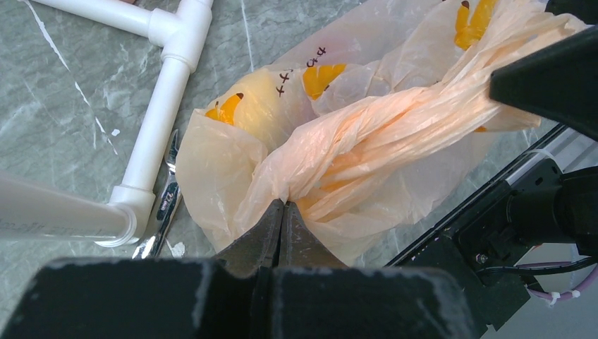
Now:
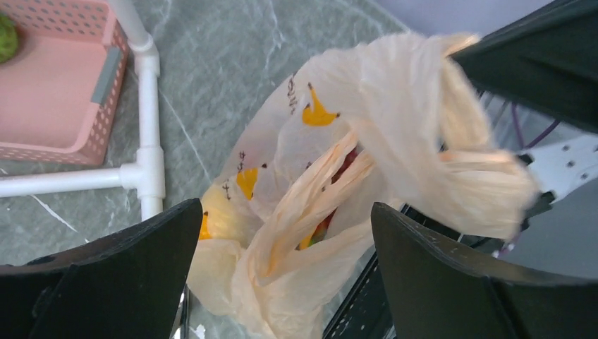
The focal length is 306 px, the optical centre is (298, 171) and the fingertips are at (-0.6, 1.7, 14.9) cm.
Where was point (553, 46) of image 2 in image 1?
out of view
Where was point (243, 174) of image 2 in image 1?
[318, 69]
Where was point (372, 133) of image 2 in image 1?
out of view
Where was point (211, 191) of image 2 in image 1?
[259, 74]
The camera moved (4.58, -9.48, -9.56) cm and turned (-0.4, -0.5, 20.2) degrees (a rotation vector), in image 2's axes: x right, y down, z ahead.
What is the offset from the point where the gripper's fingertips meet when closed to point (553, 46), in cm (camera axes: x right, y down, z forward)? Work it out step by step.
In image 1: out of view, so can't triangulate
Depth ≈ 14.2 cm
Right of the camera ≈ 12.1 cm
Down from the camera ≈ -5.9 cm
From the fingertips = (right, down, depth) - fingertips = (12.1, -5.9, 14.2) - (-0.6, 1.7, 14.9) = (12.7, -7.6, -0.7) cm
If I closed now, would that point be between the fingertips? no
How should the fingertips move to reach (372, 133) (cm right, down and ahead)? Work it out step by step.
In image 1: out of view, so can't triangulate
Depth ≈ 17.6 cm
Right of the camera = (x - centre x) × depth / focal length = (372 - 298) × 17.6 / 306 = 4.3 cm
Down from the camera = (y - centre y) × depth / focal length = (133 - 171) × 17.6 / 306 = -2.2 cm
From the fingertips = (right, down, depth) - fingertips = (4.3, -2.2, 17.6) - (-0.6, 1.7, 14.9) = (4.9, -3.9, 2.7) cm
If I closed now, would that point be between the fingertips? no
